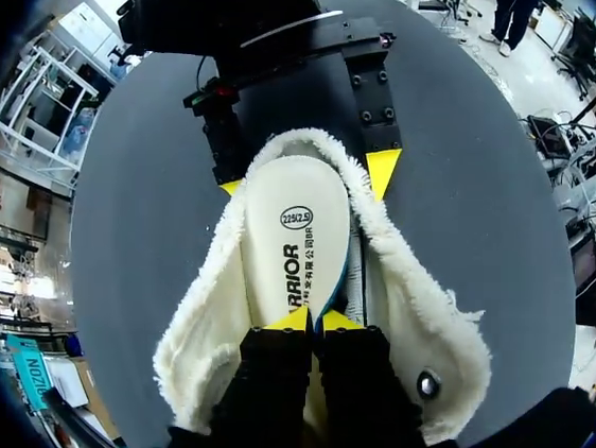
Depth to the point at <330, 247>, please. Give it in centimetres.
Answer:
10.2 centimetres
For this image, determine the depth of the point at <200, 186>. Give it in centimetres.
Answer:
18.0 centimetres
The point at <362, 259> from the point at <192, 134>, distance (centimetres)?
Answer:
20.0 centimetres
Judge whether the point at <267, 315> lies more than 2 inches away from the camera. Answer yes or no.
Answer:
Yes
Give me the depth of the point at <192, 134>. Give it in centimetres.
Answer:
19.8 centimetres
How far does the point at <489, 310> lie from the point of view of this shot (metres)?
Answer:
0.104 metres
